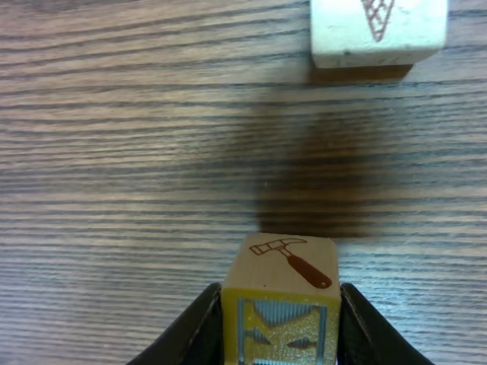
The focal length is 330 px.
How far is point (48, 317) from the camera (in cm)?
14.9
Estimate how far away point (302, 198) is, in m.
0.117
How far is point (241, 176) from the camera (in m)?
0.119
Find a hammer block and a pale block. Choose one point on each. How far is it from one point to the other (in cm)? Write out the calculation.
Hammer block: pixel (281, 300), depth ≈ 8.1 cm
Pale block: pixel (369, 31), depth ≈ 7.4 cm
Difference across the image ≈ 6.7 cm
Depth difference = 8.1 - 7.4 = 0.7 cm
Distance = sqrt(difference across the image^2 + depth difference^2) = sqrt(6.7^2 + 0.7^2) = 6.7 cm
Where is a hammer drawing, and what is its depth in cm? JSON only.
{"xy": [314, 275], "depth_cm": 8.8}
